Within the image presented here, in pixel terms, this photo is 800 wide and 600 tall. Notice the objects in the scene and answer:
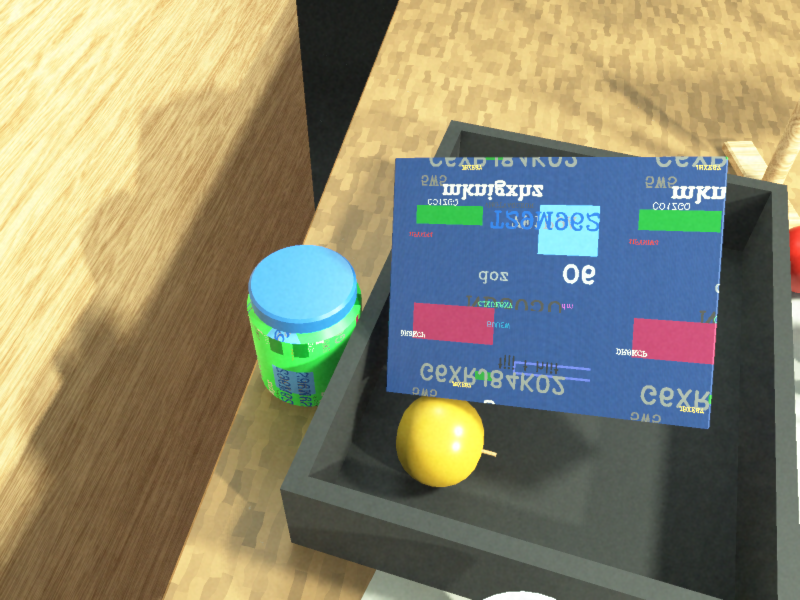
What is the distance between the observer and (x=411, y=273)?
1.701 feet

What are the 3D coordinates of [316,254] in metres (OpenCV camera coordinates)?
(-0.061, -0.033, 0.560)

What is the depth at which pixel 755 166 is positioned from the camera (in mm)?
780

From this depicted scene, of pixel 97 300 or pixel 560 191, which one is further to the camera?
pixel 97 300

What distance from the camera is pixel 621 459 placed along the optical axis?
1.842 ft

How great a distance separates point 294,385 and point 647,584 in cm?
27.4

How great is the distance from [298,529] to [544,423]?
202mm

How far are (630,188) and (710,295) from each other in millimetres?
79

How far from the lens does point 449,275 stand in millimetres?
509

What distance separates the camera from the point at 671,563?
509 mm

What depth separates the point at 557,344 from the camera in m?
0.48

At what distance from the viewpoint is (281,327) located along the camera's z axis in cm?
52.4

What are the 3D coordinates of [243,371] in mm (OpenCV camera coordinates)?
(-284, 130, 1391)

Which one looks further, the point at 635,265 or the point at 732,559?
the point at 732,559

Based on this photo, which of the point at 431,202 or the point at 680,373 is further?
the point at 431,202

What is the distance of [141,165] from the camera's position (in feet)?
2.92

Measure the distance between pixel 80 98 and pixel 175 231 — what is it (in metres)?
0.28
